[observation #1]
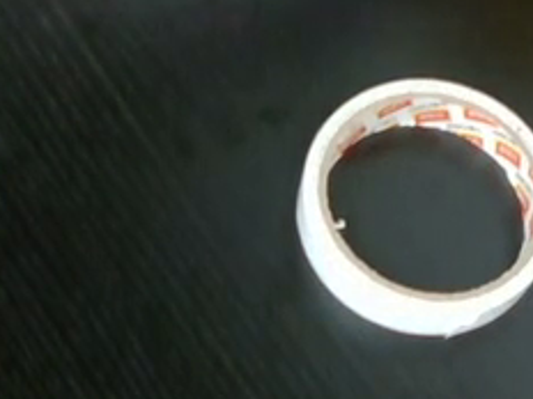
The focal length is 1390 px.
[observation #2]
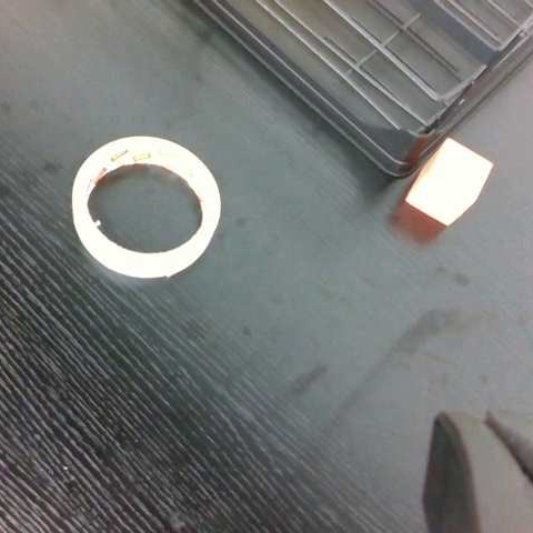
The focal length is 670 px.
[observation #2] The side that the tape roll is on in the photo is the left.
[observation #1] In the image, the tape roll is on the right.
